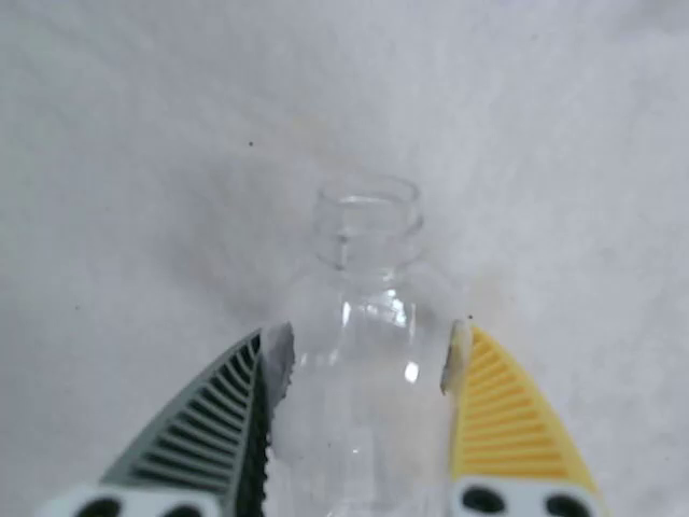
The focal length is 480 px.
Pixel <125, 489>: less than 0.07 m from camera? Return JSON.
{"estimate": false}

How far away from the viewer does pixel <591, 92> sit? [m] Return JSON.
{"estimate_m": 0.111}

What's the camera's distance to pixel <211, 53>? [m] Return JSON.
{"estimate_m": 0.110}

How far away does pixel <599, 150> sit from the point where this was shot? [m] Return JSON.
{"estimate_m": 0.115}

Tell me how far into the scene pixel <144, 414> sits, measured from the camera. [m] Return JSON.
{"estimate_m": 0.135}

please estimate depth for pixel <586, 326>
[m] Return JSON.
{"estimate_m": 0.129}

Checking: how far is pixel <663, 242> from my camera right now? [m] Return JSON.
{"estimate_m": 0.122}

